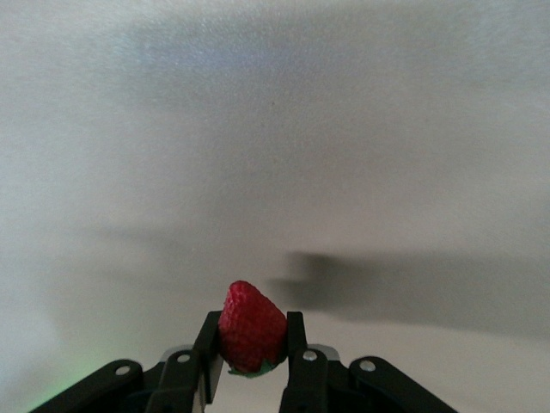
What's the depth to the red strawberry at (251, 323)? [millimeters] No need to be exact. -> Approximately 141 mm.
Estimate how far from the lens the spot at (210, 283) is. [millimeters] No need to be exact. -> About 191 mm.
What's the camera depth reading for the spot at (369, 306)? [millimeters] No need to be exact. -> 166 mm from the camera.
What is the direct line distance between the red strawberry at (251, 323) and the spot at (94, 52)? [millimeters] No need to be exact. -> Around 136 mm.
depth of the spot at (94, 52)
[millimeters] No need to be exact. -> Its depth is about 145 mm.
